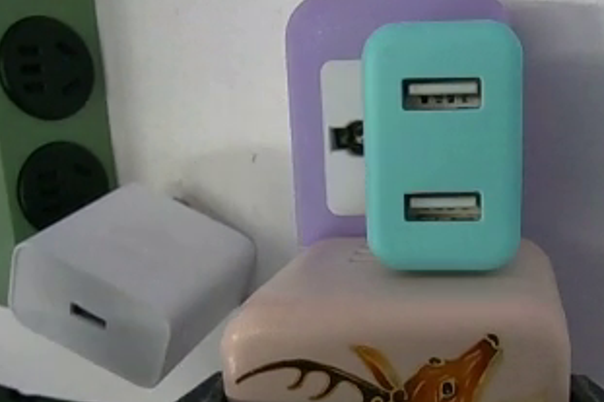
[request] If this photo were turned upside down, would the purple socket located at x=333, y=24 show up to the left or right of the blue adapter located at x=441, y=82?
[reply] right
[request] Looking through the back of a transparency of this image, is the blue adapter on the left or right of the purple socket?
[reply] left
